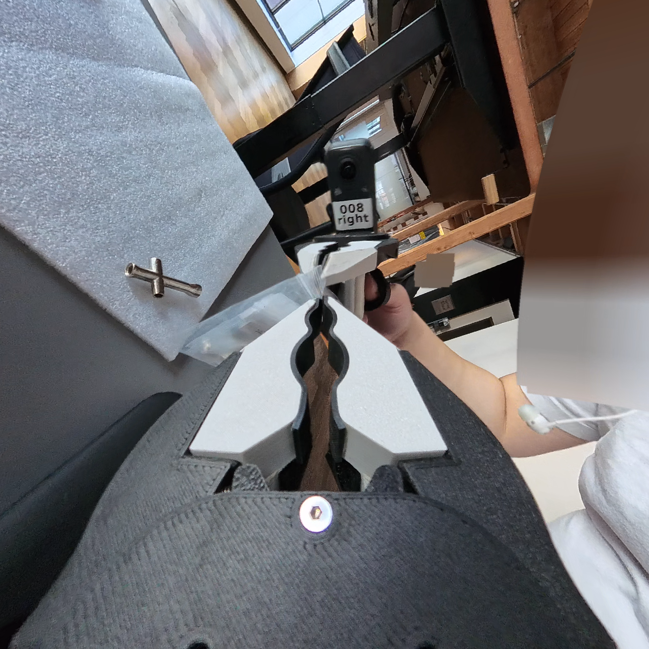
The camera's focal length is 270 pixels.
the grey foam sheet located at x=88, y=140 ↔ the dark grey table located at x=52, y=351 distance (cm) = 14
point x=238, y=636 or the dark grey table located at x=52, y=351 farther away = dark grey table located at x=52, y=351
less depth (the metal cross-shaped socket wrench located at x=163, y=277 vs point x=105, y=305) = point x=105, y=305
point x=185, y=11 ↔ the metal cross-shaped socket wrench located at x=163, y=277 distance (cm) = 345
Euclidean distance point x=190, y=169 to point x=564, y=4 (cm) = 523
